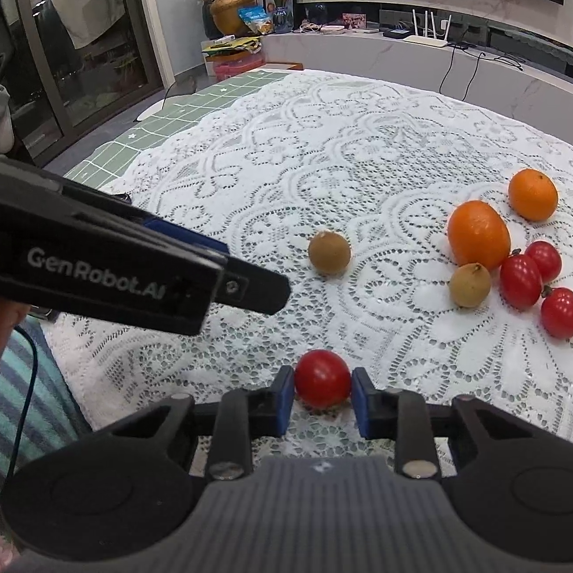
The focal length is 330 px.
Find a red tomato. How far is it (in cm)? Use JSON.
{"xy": [322, 377], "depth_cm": 14.1}
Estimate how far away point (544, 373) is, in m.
0.163
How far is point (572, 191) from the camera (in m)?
0.267
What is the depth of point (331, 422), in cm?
16.0
